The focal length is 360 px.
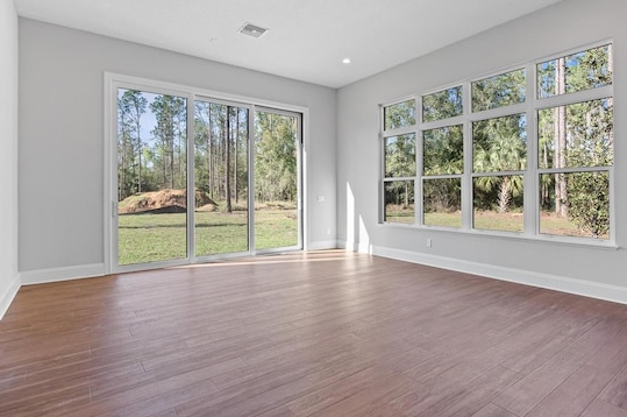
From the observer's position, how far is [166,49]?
5263mm

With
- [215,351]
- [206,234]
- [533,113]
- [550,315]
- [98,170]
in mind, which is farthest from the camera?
[206,234]

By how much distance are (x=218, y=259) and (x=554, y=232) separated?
4.68m

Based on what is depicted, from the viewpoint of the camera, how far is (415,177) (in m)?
5.63

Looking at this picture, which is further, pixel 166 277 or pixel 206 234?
pixel 206 234

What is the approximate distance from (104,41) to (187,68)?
109 cm

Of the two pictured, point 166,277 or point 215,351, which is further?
point 166,277

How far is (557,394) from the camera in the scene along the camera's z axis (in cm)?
187

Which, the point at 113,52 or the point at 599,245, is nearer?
the point at 599,245

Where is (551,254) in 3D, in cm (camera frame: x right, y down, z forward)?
(269, 51, 390)

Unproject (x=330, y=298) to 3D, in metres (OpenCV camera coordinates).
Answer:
(0.19, 0.92, 3.67)

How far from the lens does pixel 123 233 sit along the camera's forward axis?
5045mm

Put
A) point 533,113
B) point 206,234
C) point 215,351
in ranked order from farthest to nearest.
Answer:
point 206,234 > point 533,113 > point 215,351

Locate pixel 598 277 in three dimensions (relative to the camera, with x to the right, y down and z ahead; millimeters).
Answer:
(2919, 706, 3529)

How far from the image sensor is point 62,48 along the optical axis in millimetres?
4587

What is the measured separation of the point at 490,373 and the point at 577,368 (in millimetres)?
568

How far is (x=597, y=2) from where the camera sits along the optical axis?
11.5 ft

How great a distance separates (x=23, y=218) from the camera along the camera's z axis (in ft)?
14.3

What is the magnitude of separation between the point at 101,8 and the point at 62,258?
3.01 meters

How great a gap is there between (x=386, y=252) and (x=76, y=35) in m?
5.40

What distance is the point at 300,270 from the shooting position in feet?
16.4

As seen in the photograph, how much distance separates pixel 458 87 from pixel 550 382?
406cm

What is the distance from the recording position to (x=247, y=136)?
6135mm
